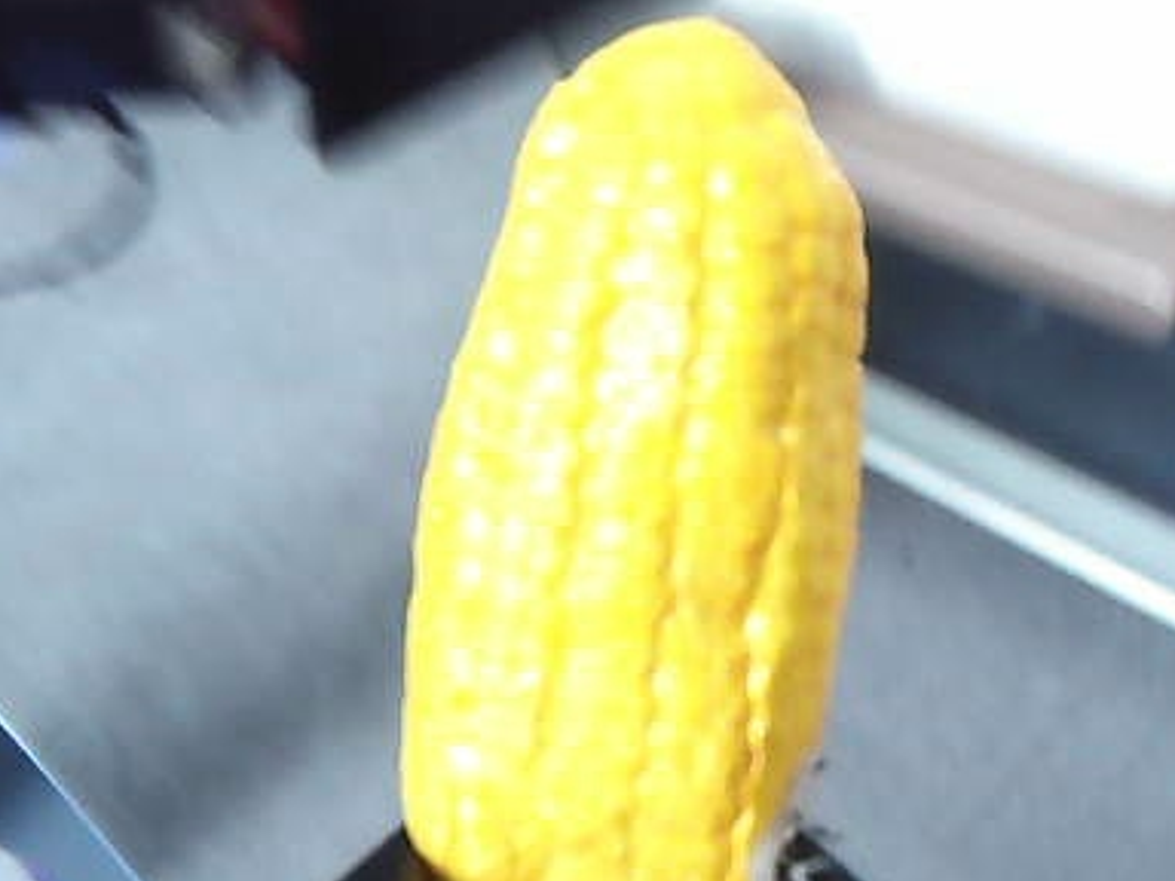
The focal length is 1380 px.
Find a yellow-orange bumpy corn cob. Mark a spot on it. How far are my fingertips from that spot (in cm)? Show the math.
Where the fingertips would meet: at (601, 860), depth ≈ 13.4 cm
Yellow-orange bumpy corn cob: at (634, 631), depth ≈ 10.9 cm
Ahead = object depth − fingertip depth = 10.9 − 13.4 = -2.5 cm
Right of the fingertips ≈ 0.3 cm
Down from the fingertips ≈ -2.3 cm
Straight-line distance = √(ahead² + right² + down²) = √((-2.5)² + 0.3² + (-2.3)²) = 3.4 cm
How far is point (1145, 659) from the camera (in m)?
0.42
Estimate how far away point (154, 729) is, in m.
0.53
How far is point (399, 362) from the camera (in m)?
0.59
